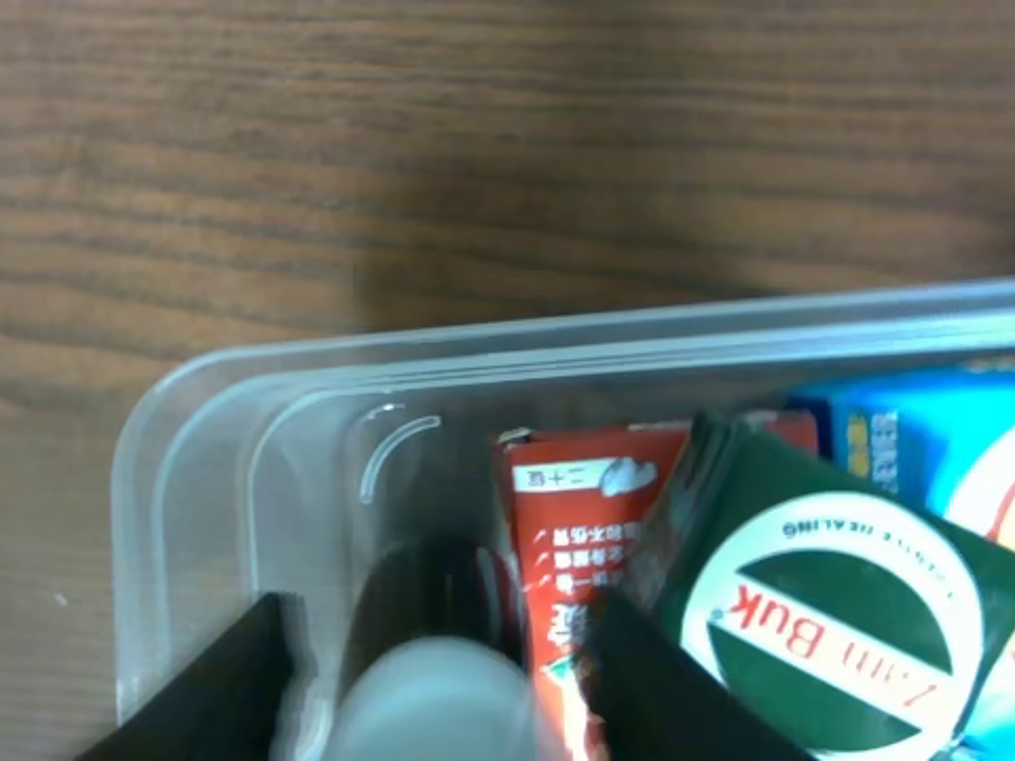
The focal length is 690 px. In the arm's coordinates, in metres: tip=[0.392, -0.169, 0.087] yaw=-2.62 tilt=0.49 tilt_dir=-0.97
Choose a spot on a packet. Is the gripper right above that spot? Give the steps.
Packet: at (840, 603)
Spot straight below the gripper: (439, 514)
Offset right in the image: about 0.072 m
Offset up in the image: about -0.005 m
Image right, in the arm's axes = (cos(yaw), sin(yaw)) = (cos(-2.62), sin(-2.62)) = (-0.867, -0.498)
Image up, in the arm's axes = (-sin(yaw), cos(yaw)) = (0.498, -0.867)
Move = offset right * image right + offset up * image up = 0.072 * (-0.867, -0.498) + (-0.005) * (0.498, -0.867) = (-0.065, -0.032) m
Target = tip + move = (0.392, -0.169) + (-0.065, -0.032) = (0.327, -0.201) m
Distance to move = sqrt((-0.065)^2 + (-0.032)^2) = 0.072 m
Lined up (within 0.02 m)? 0.072 >= 0.02, so no
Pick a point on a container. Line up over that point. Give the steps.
Container: at (305, 447)
Spot straight below the gripper: (439, 514)
Offset right in the image: about -0.037 m
Offset up in the image: about 0.018 m
Image right, in the arm's axes = (cos(yaw), sin(yaw)) = (cos(-2.62), sin(-2.62)) = (-0.867, -0.498)
Image up, in the arm's axes = (-sin(yaw), cos(yaw)) = (0.498, -0.867)
Move = offset right * image right + offset up * image up = -0.037 * (-0.867, -0.498) + 0.018 * (0.498, -0.867) = (0.041, 0.003) m
Target = tip + move = (0.392, -0.169) + (0.041, 0.003) = (0.433, -0.166) m
Distance to move = sqrt(0.041^2 + 0.003^2) = 0.041 m
Already lined up (within 0.02 m)? 0.041 >= 0.02, so no
